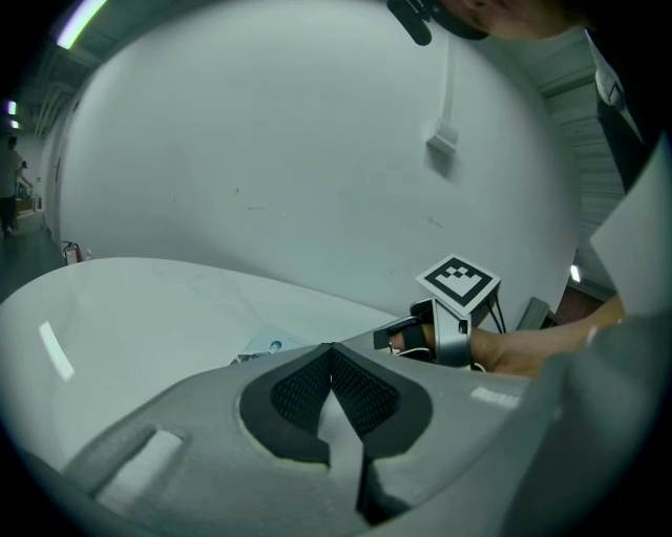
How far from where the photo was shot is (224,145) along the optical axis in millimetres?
351

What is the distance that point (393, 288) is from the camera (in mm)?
494

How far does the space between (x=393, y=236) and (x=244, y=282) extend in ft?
1.426

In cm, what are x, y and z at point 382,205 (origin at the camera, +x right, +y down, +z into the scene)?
(13.4, -17.3, 42.3)

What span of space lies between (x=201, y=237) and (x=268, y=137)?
368 millimetres

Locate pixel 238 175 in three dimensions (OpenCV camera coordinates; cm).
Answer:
(-27.6, -26.0, 38.1)

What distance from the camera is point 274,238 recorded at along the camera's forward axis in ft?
1.430

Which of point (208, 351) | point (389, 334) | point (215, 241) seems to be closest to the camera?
point (389, 334)

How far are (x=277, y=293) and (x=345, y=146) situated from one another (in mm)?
437

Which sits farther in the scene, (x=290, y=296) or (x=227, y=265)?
(x=227, y=265)

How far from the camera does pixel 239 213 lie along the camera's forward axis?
410mm

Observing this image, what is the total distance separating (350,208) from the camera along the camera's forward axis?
423 mm

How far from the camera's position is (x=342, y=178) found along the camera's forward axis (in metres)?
0.400

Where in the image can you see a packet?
(260, 347)

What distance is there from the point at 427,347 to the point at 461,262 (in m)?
0.098

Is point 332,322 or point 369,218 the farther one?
point 369,218

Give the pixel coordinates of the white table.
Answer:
(127, 316)

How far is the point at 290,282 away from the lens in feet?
1.559

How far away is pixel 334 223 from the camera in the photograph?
433mm
